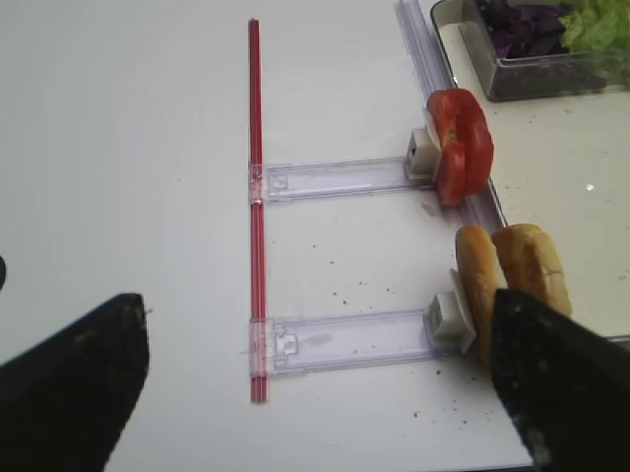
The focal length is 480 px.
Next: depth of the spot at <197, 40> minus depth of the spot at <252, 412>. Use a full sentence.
The extra depth of the spot at <197, 40> over the spot at <252, 412> is 20 centimeters.

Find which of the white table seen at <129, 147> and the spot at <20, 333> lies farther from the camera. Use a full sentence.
Of the white table seen at <129, 147> and the spot at <20, 333>, the one sitting further away is the white table seen at <129, 147>.

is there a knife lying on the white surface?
no, no knife there

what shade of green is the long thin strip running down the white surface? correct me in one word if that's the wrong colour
red

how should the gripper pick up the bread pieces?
grip them gently by the sides so the soft bread doesn't get squashed.

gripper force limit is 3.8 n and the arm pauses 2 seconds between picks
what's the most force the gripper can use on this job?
the gripper force limit is 3.8 n.

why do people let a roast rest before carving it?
resting helps the meat hold on to its juices when it's cut.

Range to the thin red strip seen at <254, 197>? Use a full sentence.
The camera sees the thin red strip seen at <254, 197> at a depth of 40 centimeters.

